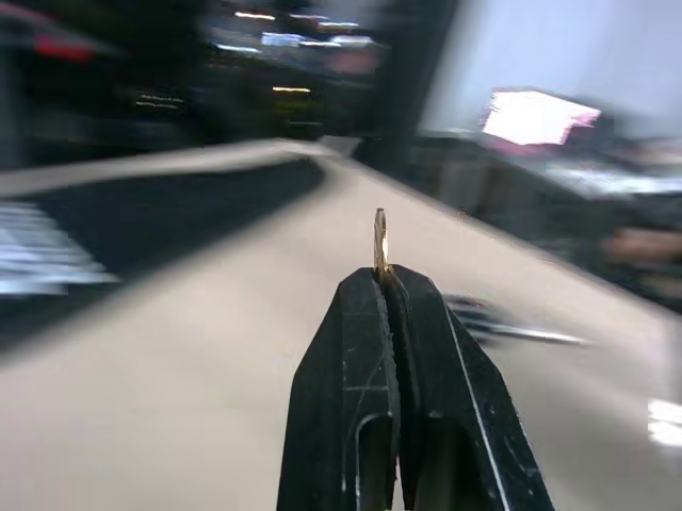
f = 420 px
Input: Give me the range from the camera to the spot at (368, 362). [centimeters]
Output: Around 6.3 centimeters.
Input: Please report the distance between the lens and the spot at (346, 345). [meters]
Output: I'd say 0.066 meters.
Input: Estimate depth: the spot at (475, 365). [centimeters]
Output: It's about 6.5 centimeters away.
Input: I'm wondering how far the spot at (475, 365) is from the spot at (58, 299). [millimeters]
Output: Approximately 338 millimeters.
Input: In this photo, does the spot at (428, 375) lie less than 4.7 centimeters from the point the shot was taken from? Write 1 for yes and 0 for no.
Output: 0
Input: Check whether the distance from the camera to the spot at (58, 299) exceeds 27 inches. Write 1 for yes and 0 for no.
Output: 0
